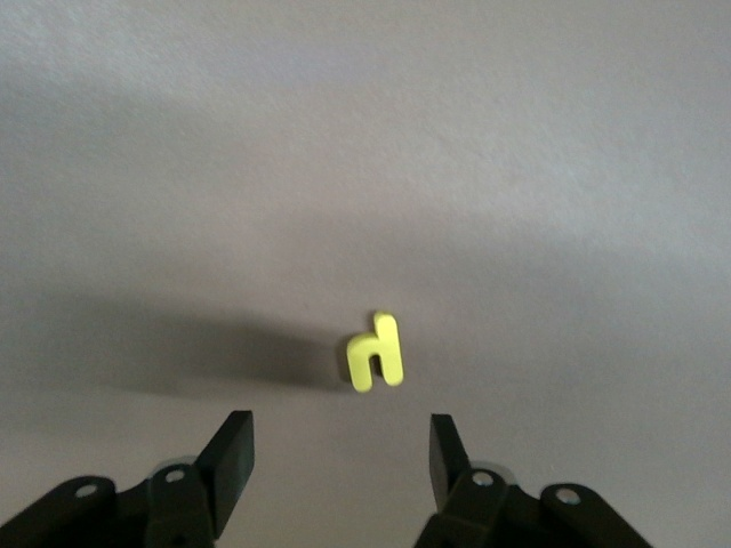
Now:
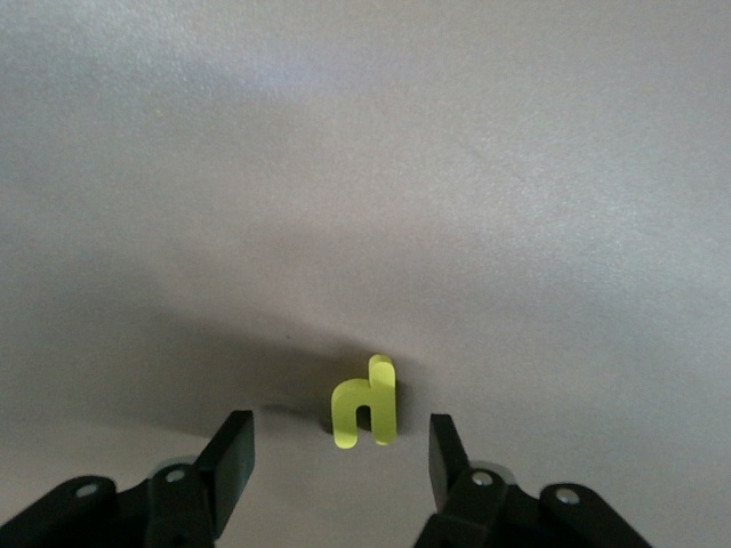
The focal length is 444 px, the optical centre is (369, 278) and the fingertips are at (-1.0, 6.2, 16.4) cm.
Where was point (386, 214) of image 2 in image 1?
[375, 195]
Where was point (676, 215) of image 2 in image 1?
[608, 171]
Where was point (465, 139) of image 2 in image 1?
[431, 128]
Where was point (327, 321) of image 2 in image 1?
[336, 288]
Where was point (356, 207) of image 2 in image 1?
[350, 192]
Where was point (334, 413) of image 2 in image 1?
[350, 362]
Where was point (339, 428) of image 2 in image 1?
[355, 374]
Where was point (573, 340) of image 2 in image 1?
[538, 282]
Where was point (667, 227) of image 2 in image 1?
[602, 181]
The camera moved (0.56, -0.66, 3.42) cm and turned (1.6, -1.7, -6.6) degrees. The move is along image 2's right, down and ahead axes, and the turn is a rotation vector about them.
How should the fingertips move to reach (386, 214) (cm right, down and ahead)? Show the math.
Same point in image 1: (375, 195)
Lens distortion: small
Without the rotation = (375, 195) rotated by (-1.6, 1.7, 6.6) degrees = (397, 210)
Disparity in x = 397 - 386 = 11 px
Pixels from centre = 397 - 369 = 28 px
Depth = (focal length * move right - pixels from centre * move ahead) / disparity = (444 * 0.56 - 28 * 3.42) / 11 = (248.64 - 95.76) / 11 = 152.88 / 11 = 13.9 cm
Right of the camera = (x - centre x) * depth / focal length = (386 - 369) * 13.9 / 444 = 0.5 cm
Down from the camera = (y - centre y) * depth / focal length = (214 - 278) * 13.9 / 444 = -2.0 cm
From the fingertips = (right, down, depth) - fingertips = (0.5, -2.0, 13.9) - (-1.0, 6.2, 16.4) = (1.5, -8.2, -2.5) cm
Between the fingers? no
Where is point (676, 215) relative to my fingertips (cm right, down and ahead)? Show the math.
Same point in image 1: (608, 171)
Lens distortion: small
Without the rotation = (608, 171) rotated by (-1.6, 1.7, 6.6) degrees = (634, 211)
Disparity in x = 634 - 676 = -42 px
Pixels from centre = 634 - 369 = 265 px
Depth = (focal length * move right - pixels from centre * move ahead) / disparity = (444 * 0.56 - 265 * 3.42) / (-42) = (248.64 - 906.3) / (-42) = -657.66 / (-42) = 15.7 cm
Right of the camera = (x - centre x) * depth / focal length = (676 - 369) * 15.7 / 444 = 10.9 cm
Down from the camera = (y - centre y) * depth / focal length = (215 - 278) * 15.7 / 444 = -2.2 cm
From the fingertips = (right, down, depth) - fingertips = (10.9, -2.2, 15.7) - (-1.0, 6.2, 16.4) = (11.9, -8.4, -0.7) cm
Between the fingers? no
